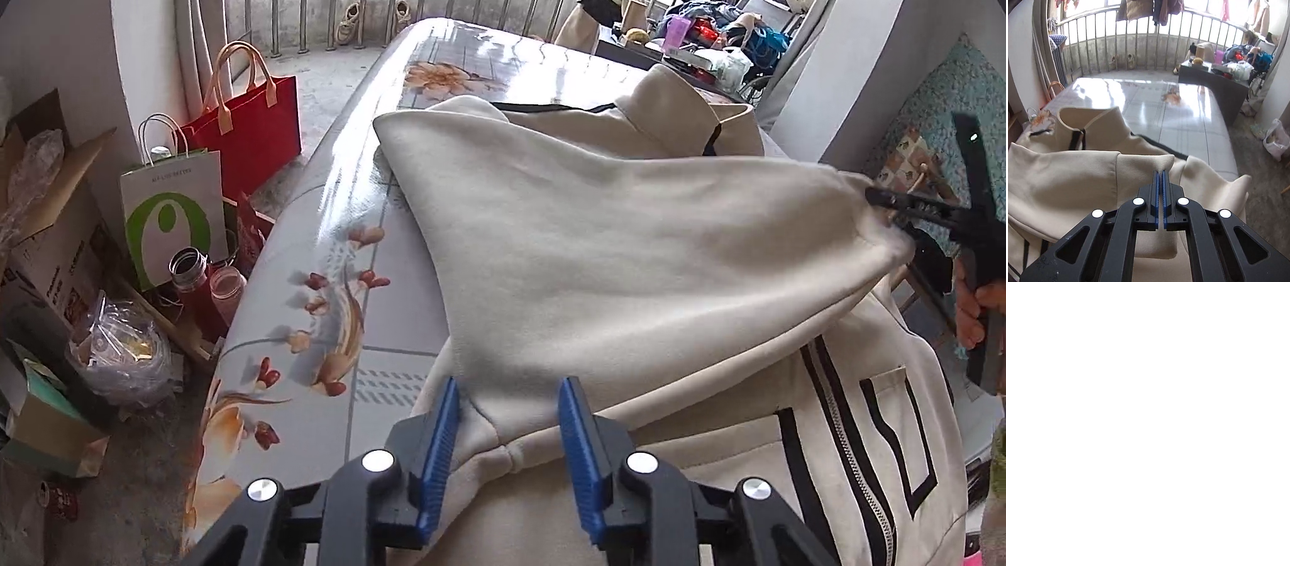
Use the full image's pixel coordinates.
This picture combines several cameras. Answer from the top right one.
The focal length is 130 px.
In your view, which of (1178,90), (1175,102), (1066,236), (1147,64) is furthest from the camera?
(1147,64)

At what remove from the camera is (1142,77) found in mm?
1605

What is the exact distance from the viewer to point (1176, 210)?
0.231ft

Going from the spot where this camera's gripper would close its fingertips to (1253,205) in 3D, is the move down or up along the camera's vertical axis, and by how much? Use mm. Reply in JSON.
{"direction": "down", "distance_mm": 358}

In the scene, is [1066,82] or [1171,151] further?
[1066,82]

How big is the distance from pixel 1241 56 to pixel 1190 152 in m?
1.507

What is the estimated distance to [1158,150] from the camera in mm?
221

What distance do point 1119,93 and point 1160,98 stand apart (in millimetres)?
127

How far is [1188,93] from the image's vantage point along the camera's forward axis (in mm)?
389

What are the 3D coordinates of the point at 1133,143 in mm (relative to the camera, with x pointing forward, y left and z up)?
(225, 26, -3)

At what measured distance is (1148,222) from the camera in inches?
2.44

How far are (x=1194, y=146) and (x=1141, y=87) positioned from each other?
0.898ft

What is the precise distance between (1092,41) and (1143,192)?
7.187 ft

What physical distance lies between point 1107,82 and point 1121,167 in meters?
0.412

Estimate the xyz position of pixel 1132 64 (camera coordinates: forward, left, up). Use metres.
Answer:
(1.777, 0.276, 1.155)

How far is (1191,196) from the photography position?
167 mm

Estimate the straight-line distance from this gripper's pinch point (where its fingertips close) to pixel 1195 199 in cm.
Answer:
7.4

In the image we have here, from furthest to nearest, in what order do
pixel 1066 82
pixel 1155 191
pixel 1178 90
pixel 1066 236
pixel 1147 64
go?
1. pixel 1147 64
2. pixel 1066 82
3. pixel 1178 90
4. pixel 1155 191
5. pixel 1066 236

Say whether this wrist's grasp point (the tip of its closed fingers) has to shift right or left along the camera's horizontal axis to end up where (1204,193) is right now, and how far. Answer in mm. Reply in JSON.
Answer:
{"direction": "right", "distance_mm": 64}

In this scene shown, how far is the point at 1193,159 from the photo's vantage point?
8.05 inches

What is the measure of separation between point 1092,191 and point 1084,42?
86.66 inches

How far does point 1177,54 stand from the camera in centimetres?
166.1

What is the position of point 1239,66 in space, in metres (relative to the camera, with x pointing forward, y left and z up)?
(0.728, -0.665, 0.581)

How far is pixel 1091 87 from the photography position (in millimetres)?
424

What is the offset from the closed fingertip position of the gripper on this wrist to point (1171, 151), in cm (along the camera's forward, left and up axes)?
(9.2, -2.2, 2.1)

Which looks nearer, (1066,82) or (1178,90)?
(1178,90)

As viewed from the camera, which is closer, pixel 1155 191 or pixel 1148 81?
pixel 1155 191
